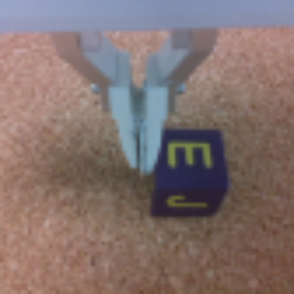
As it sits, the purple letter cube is 0.04 m tall.
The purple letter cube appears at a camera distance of 0.17 m.
